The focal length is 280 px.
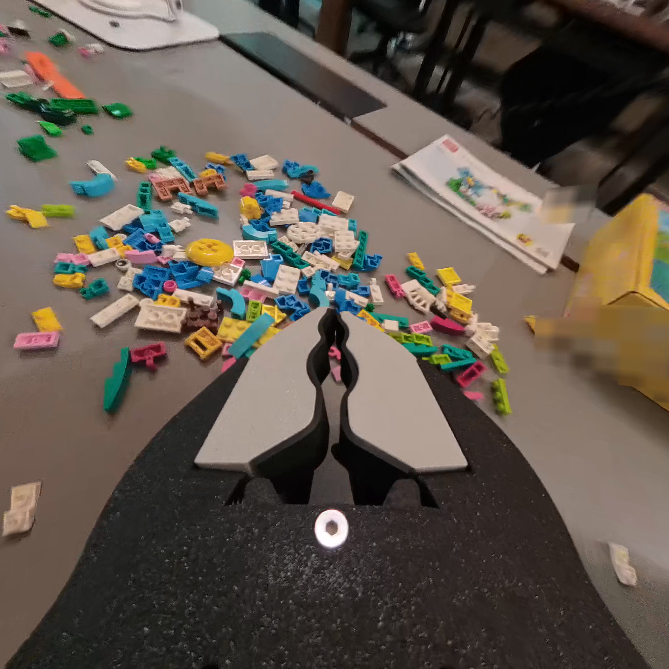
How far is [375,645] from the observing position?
38 millimetres

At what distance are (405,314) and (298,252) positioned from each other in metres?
0.10

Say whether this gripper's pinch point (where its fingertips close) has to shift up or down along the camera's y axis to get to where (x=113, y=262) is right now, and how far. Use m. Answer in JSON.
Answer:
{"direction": "up", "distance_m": 0.038}

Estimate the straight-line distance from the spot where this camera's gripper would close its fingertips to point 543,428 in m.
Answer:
0.17

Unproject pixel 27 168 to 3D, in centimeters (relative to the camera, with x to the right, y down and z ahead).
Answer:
(-22.8, -12.3, 20.8)

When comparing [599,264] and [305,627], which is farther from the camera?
[599,264]

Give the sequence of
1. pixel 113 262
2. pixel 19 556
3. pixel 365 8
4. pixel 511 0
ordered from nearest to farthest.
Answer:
pixel 19 556, pixel 113 262, pixel 511 0, pixel 365 8

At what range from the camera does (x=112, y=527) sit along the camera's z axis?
0.172ft

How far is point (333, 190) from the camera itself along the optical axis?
0.908 ft

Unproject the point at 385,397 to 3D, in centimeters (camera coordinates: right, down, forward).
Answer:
(1.5, 1.8, 8.0)

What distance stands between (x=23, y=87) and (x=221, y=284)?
285 millimetres

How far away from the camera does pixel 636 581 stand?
14.9cm

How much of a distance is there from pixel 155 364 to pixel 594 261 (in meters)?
0.38

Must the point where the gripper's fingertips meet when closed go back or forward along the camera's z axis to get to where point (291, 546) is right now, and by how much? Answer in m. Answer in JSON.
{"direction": "back", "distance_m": 0.096}

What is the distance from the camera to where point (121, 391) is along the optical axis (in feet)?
0.47

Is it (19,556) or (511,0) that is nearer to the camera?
(19,556)

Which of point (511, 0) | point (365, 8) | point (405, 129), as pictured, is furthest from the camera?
point (365, 8)

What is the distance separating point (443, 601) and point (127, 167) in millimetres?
321

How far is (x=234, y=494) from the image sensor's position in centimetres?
5.8

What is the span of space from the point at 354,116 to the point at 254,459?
44.4 cm

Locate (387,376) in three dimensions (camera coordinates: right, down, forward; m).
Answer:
(0.017, 0.013, 0.088)

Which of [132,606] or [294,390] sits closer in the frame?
[132,606]

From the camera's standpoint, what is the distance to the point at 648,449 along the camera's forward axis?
0.20 meters

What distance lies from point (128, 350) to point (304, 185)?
205 mm

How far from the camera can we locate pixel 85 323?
161 millimetres

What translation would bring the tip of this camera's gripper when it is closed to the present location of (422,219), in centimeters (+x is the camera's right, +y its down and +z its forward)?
(8.9, -10.6, 14.1)

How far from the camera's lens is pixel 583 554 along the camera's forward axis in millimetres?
154
